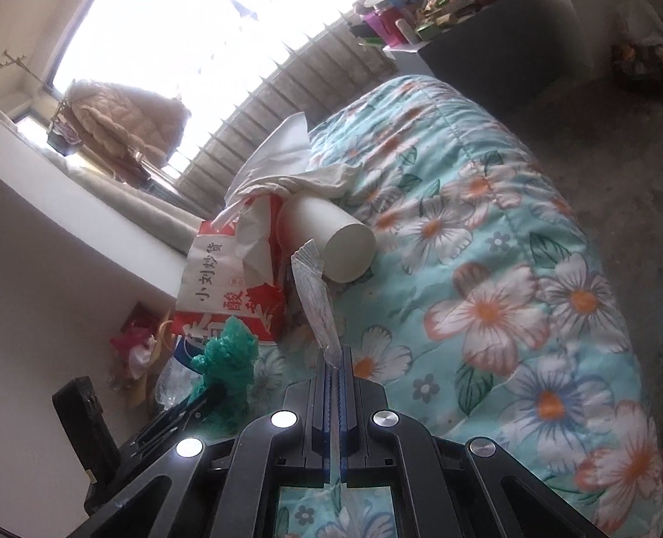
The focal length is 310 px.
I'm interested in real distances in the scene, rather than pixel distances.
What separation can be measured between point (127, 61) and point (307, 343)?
2.557 metres

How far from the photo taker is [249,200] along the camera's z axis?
0.292m

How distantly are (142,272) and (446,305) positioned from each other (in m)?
1.407

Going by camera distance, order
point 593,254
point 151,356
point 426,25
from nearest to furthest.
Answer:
point 593,254, point 426,25, point 151,356

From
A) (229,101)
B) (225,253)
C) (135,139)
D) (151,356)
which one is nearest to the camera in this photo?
(225,253)

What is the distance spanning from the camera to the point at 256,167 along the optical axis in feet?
1.149

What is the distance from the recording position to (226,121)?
2.095m

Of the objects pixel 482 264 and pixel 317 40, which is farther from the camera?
pixel 317 40

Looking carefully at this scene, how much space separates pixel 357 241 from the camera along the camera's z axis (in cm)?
25.0

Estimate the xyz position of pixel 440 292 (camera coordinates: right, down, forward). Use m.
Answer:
(0.073, 0.016, 0.199)

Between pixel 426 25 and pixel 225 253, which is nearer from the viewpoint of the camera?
pixel 225 253

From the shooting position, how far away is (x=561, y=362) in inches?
4.95

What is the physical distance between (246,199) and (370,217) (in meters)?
0.123

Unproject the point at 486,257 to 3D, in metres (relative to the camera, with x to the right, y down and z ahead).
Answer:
(0.101, -0.009, 0.184)

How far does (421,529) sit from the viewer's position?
0.132 ft

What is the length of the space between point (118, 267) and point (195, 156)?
1436 millimetres

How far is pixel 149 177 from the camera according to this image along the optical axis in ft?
5.504

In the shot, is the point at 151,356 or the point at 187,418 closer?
the point at 187,418

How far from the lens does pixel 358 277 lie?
264mm

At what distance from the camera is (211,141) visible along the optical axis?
2.184 m

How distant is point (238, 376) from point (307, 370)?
66mm

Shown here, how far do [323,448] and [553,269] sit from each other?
16.5cm

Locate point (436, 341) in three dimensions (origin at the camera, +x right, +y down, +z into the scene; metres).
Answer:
(0.066, 0.046, 0.184)
